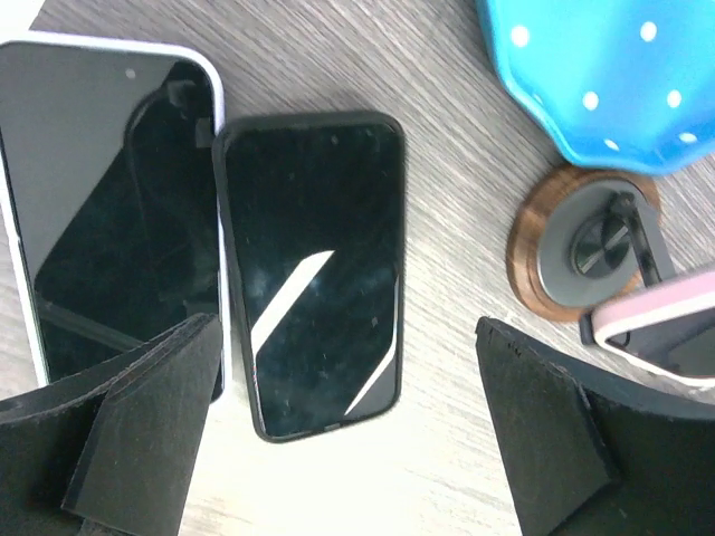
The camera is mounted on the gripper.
Seen from the camera, of the wooden-based stand at <559, 262> and the white-edged phone at <102, 201> the further one is the wooden-based stand.
Looking through the camera, the black phone at <314, 285> is about eight inches away.
From the blue dotted plate at <592, 78> to the white-edged phone at <102, 201> it is eight inches.
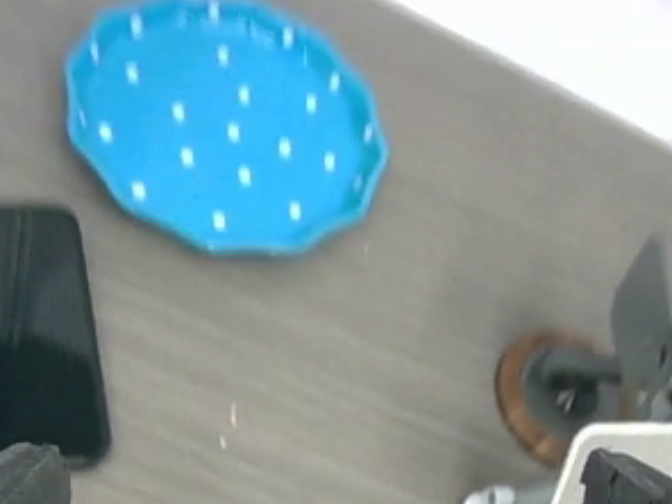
Seen from the camera, of the spot at pixel <26, 130> and the spot at pixel <12, 502> the further one is the spot at pixel <26, 130>.
Looking through the camera, the spot at pixel <37, 391> is about seventeen inches away.
From the spot at pixel <157, 114> to the spot at pixel <609, 89> it is fourteen inches.
